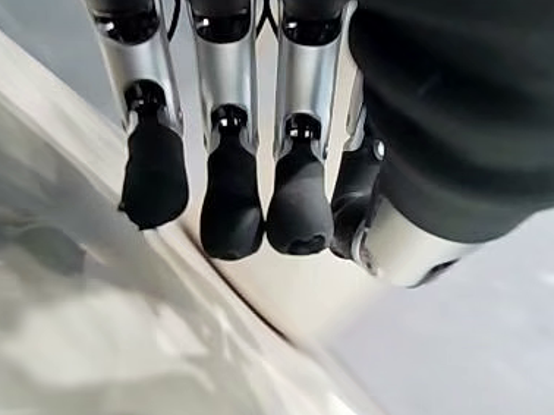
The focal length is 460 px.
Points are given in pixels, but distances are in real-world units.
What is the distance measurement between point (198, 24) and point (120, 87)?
0.026 meters

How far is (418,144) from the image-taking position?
0.059 meters

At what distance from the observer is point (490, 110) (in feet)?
0.162

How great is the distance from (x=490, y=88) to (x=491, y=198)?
0.019 meters

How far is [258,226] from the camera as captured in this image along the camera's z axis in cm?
12.1

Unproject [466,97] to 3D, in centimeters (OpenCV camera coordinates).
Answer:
(2.0, -1.2, 4.9)

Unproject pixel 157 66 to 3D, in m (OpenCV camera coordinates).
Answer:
(-0.030, -0.036, 0.117)

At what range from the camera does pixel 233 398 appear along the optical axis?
0.144 m

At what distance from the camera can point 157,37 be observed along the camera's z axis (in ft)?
0.372

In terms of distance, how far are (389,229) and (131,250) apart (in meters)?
0.079

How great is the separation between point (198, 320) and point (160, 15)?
0.269 feet

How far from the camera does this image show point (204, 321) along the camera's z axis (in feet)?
0.435

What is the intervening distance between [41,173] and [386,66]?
0.106 m

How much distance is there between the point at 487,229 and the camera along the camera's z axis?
0.229 feet

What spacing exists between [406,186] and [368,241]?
28mm

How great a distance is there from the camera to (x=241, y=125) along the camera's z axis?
0.427 feet

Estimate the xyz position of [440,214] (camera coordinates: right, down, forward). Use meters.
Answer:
(0.024, 0.001, 0.068)

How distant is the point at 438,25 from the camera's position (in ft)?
0.143
